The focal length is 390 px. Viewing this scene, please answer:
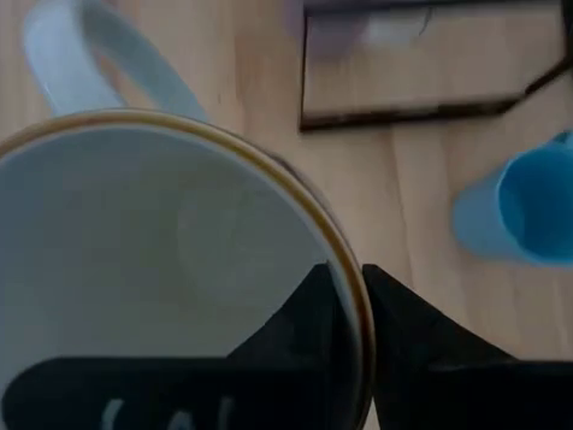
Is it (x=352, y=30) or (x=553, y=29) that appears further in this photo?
(x=553, y=29)

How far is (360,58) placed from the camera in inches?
12.98

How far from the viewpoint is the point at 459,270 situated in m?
0.351

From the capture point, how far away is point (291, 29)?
380mm

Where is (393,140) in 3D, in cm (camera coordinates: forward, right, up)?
(36.7, 10.2, 7.1)

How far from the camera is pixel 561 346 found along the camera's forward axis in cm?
34.0

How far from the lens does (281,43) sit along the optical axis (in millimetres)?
378

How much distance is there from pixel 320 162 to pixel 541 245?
7.91 inches

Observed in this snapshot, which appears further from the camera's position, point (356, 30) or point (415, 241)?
point (415, 241)

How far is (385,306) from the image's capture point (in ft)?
0.255

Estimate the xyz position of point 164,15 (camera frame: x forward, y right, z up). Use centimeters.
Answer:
(38.2, -11.6, 19.1)

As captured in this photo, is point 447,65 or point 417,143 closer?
point 447,65

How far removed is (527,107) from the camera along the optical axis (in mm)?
372

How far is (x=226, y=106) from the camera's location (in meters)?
0.371

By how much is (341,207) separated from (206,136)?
276 mm

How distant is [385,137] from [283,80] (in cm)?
11.2

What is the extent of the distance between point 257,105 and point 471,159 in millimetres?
212

